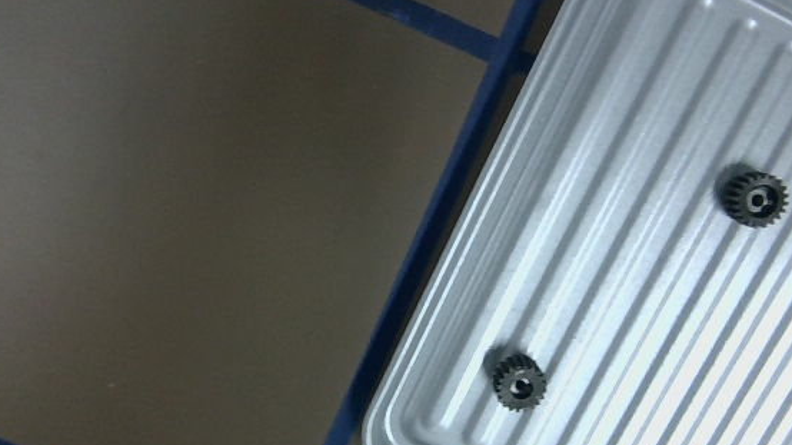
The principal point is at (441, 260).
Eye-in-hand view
Operator: Compute the position of the gear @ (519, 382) relative to the camera in centimetres. Axis convention: x right, y down, z forward.
Robot: [3.3, 5.1, 28.0]
